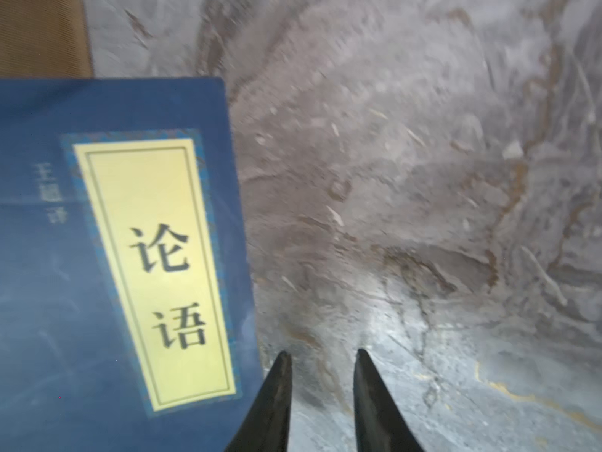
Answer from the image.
Measuring x from the photo's centre, increasing to the left, is the navy book's horizontal error negative or positive?
A: negative B: positive
B: positive
Would the navy book sit on the left once the photo is rotated through 180 degrees?
A: no B: yes
A: no
